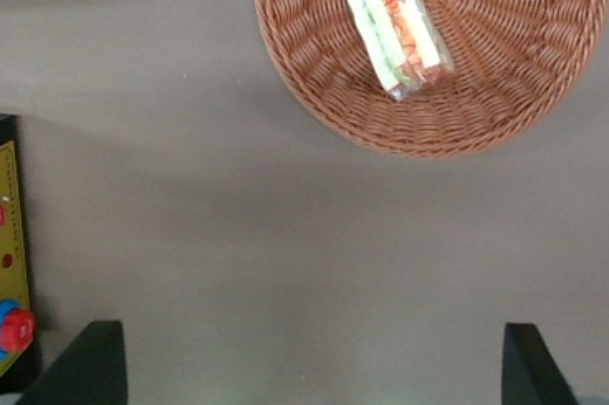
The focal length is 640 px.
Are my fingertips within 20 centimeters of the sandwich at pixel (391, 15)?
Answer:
no
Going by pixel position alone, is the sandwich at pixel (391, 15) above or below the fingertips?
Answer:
above
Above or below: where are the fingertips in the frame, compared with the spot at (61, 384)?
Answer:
above
